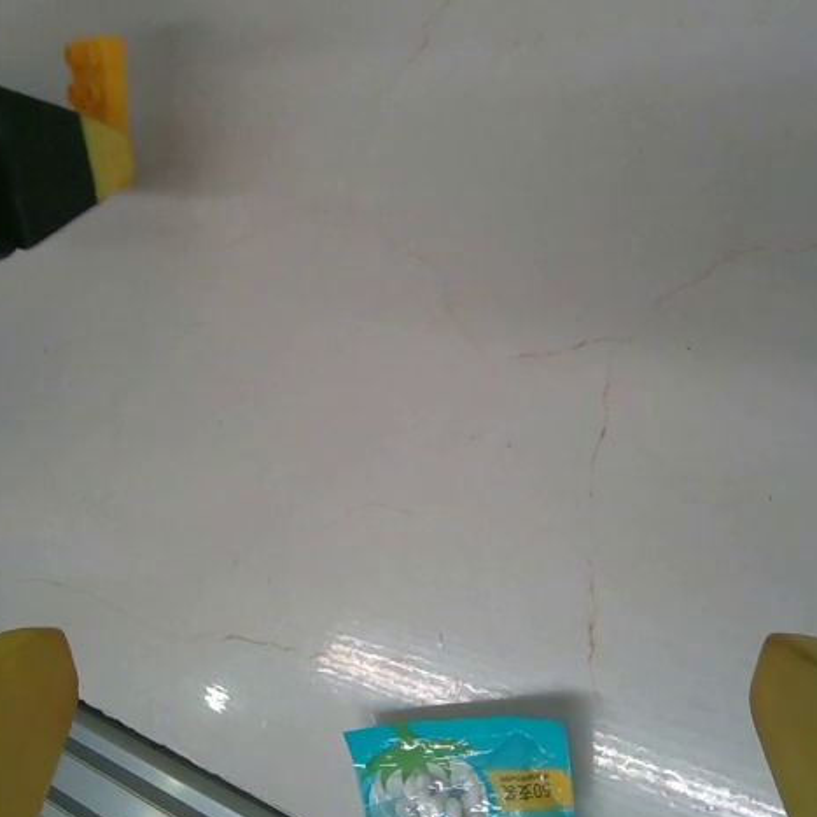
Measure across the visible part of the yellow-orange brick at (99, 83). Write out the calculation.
Physical size ≈ 2.6 cm
Edges: (70, 85), (124, 83)
Size in pixels = √((124 − 70)² + (85 − 83)²) = 54 px
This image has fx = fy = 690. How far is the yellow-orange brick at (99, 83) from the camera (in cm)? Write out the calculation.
Distance = focal length × physical size ÷ size in pixels = 690 × 2.6 ÷ 54 = 33.2 cm
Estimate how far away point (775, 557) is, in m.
0.226
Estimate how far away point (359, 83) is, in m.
0.316
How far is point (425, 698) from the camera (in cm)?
27.8
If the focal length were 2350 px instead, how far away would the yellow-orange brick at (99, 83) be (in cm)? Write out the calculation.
Distance = focal length × physical size ÷ size in pixels = 2350 × 2.6 ÷ 54 = 113.1 cm
